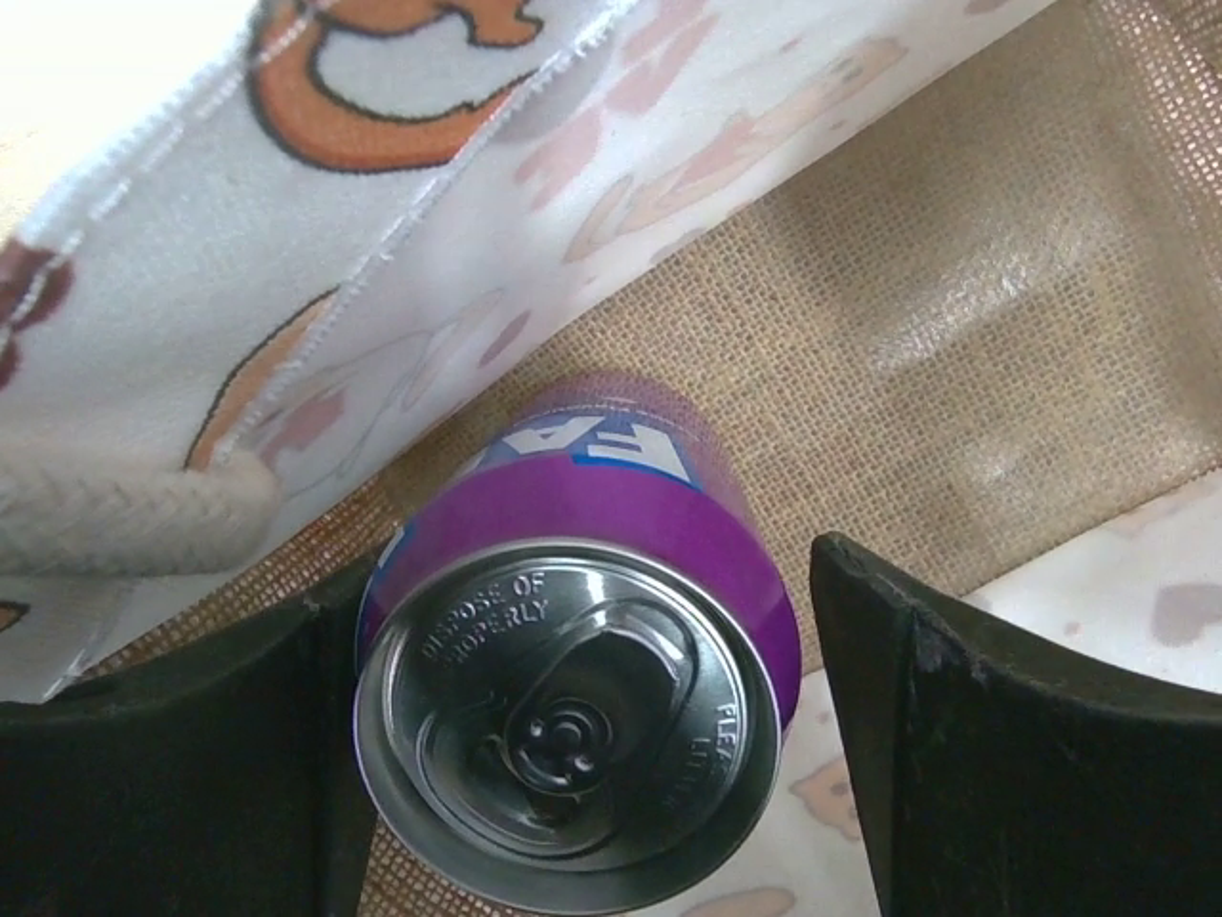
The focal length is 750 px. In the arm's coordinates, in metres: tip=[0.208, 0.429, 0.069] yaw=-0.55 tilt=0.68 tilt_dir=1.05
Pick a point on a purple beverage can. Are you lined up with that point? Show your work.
Purple beverage can: pixel (579, 648)
Where the gripper would land if lowered straight down: (617, 548)
Error right in the image ~ -0.002 m
Error up in the image ~ 0.007 m, ignoring height (the point only appears below the landing spot because of the viewpoint)
Image right, in the arm's axes = (cos(yaw), sin(yaw)) = (cos(-0.55), sin(-0.55)) = (0.853, -0.523)
Image up, in the arm's axes = (-sin(yaw), cos(yaw)) = (0.523, 0.853)
Move = error right * image right + error up * image up = -0.002 * (0.853, -0.523) + 0.007 * (0.523, 0.853) = (0.002, 0.007) m
Target = tip + move = (0.208, 0.429) + (0.002, 0.007) = (0.210, 0.436) m
Distance to move = sqrt(0.002**2 + 0.007**2) = 0.007 m
Lined up (within 0.02 m)? 0.007 < 0.02, so yes
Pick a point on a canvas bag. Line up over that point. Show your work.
Canvas bag: pixel (974, 304)
Where the gripper would land if lowered straight down: (617, 548)
Error right in the image ~ 0.087 m
Error up in the image ~ 0.047 m
Image right, in the arm's axes = (cos(yaw), sin(yaw)) = (cos(-0.55), sin(-0.55)) = (0.853, -0.523)
Image up, in the arm's axes = (-sin(yaw), cos(yaw)) = (0.523, 0.853)
Move = error right * image right + error up * image up = 0.087 * (0.853, -0.523) + 0.047 * (0.523, 0.853) = (0.099, -0.005) m
Target = tip + move = (0.208, 0.429) + (0.099, -0.005) = (0.307, 0.424) m
Distance to move = sqrt(0.099**2 + (-0.005)**2) = 0.099 m
Lined up already (within 0.02 m)? 0.099 >= 0.02, so no
